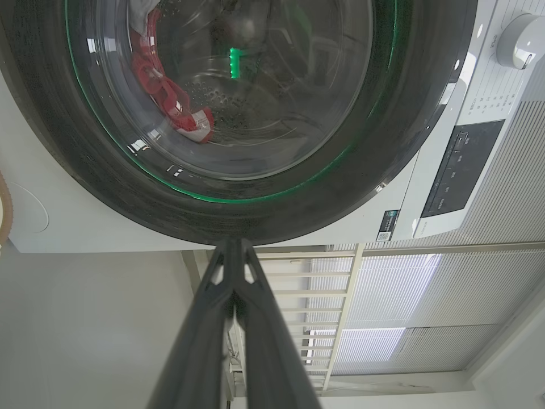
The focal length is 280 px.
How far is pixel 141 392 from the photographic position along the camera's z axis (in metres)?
0.955

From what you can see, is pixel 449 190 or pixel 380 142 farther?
pixel 449 190

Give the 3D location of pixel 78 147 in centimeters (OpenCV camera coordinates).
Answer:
(-24.0, -7.1, 31.9)

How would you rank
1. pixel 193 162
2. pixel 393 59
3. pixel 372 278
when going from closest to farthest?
pixel 393 59 → pixel 193 162 → pixel 372 278

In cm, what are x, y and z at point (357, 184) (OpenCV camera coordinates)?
(10.9, -2.4, 37.3)

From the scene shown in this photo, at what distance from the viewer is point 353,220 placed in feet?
1.536

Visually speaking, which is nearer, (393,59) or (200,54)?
(393,59)

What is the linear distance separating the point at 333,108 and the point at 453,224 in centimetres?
31.2

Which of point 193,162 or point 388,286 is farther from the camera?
point 388,286

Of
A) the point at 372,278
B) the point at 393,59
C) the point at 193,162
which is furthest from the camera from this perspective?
the point at 372,278

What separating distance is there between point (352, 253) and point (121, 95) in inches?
66.31

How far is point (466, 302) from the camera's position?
243.4 cm

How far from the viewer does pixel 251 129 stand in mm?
439

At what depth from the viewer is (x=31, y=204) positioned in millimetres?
411

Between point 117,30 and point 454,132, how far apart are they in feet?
1.485

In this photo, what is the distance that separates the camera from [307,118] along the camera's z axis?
1.323ft

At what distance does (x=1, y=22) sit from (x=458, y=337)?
3608mm

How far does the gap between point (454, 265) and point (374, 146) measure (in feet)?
7.355

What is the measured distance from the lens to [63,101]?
29.6 cm

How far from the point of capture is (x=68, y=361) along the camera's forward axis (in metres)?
0.605

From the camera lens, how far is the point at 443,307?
2467 millimetres

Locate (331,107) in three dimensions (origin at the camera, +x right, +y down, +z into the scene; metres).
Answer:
(0.077, -0.125, 0.376)

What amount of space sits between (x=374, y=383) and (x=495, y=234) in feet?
7.494
